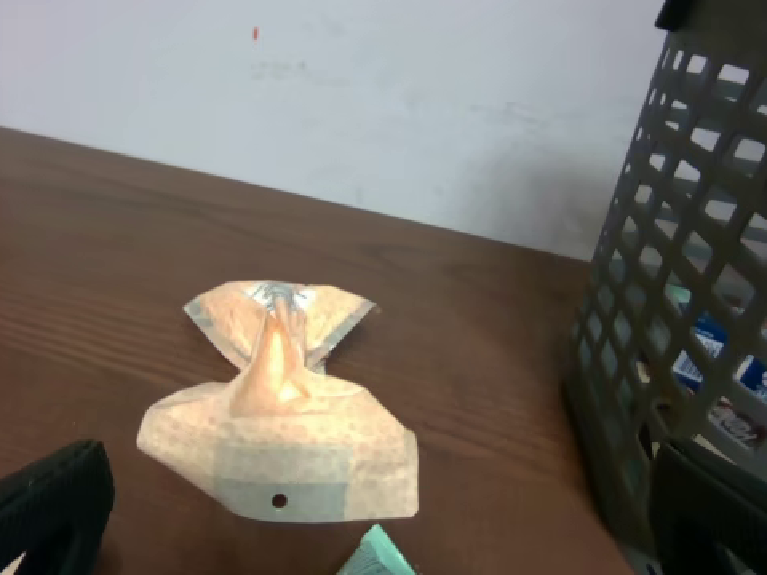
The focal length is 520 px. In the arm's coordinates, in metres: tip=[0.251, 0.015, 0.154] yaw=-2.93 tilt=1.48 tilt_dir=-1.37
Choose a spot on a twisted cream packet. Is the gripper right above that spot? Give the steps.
Twisted cream packet: at (280, 438)
Where the gripper would land: below the image
Error right in the image ≈ -0.015 m
Error up in the image ≈ 0.118 m
Image right, in the arm's axes = (cos(yaw), sin(yaw)) = (cos(-2.93), sin(-2.93)) = (-0.978, -0.210)
Image up, in the arm's axes = (-sin(yaw), cos(yaw)) = (0.210, -0.978)
Move = error right × image right + error up × image up = -0.015 × (-0.978, -0.210) + 0.118 × (0.210, -0.978) = (0.039, -0.112) m
New position = tip + move = (0.251, 0.015) + (0.039, -0.112) = (0.290, -0.097) m
Length of the move = √(0.039² + (-0.112)²) = 0.119 m
Lined up (within 0.02 m)? 0.119 ≥ 0.02, so no
